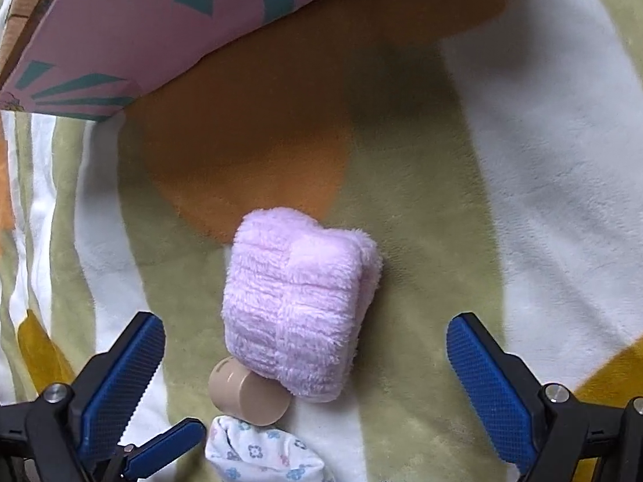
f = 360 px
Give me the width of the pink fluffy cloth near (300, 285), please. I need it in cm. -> 5 centimeters
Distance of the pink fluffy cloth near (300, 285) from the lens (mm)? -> 111 millimeters
